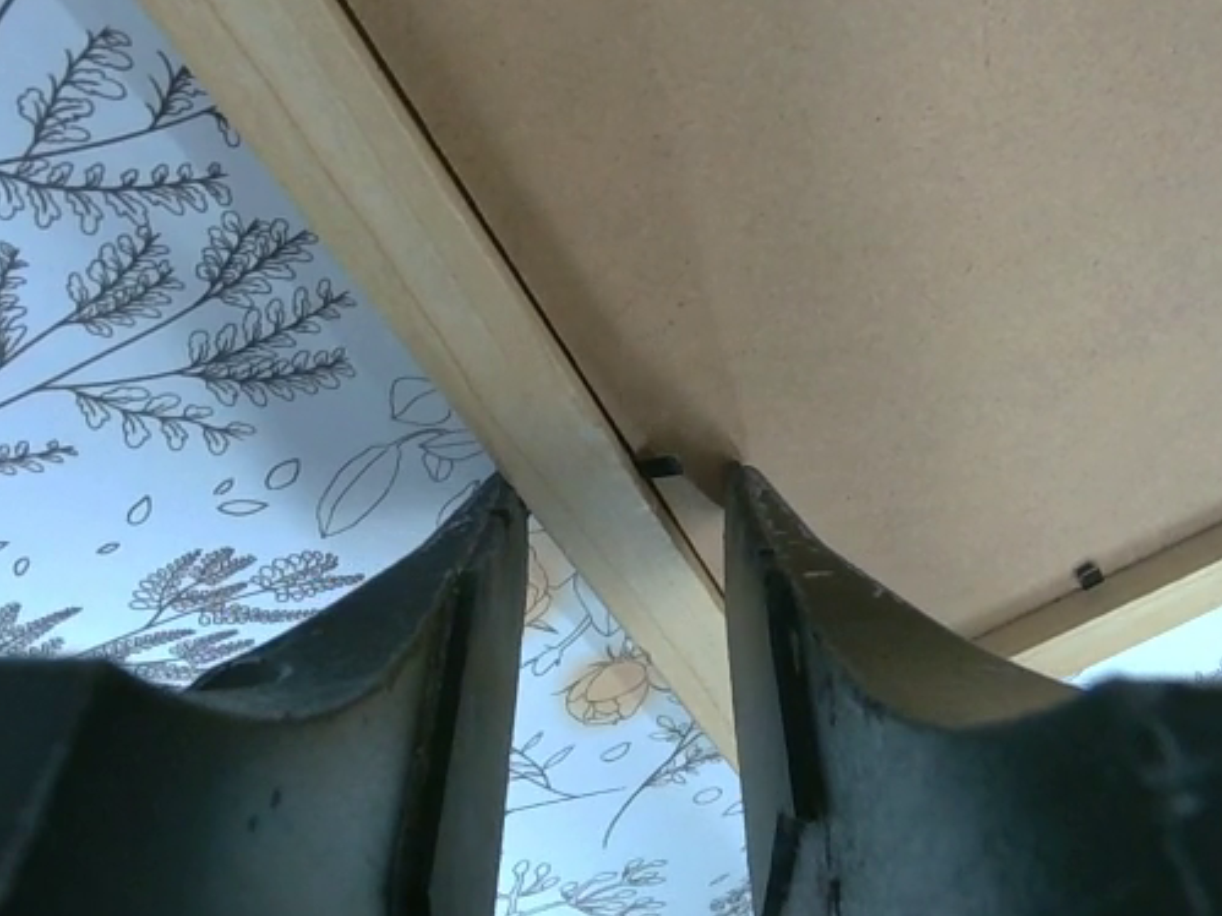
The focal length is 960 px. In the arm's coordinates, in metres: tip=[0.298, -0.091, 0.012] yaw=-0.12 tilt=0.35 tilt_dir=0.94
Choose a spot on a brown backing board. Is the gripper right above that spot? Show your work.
Brown backing board: at (929, 135)
Spot straight below the gripper: (623, 491)
Offset right in the image ~ 0.041 m
Offset up in the image ~ 0.054 m
Image right, in the arm's axes = (cos(yaw), sin(yaw)) = (cos(-0.12), sin(-0.12)) = (0.993, -0.120)
Image up, in the arm's axes = (-sin(yaw), cos(yaw)) = (0.120, 0.993)
Move = offset right * image right + offset up * image up = 0.041 * (0.993, -0.120) + 0.054 * (0.120, 0.993) = (0.047, 0.049) m
Target = tip + move = (0.298, -0.091) + (0.047, 0.049) = (0.345, -0.042) m
Distance to move = sqrt(0.047**2 + 0.049**2) = 0.068 m
Lined up (within 0.02 m)? 0.068 >= 0.02, so no
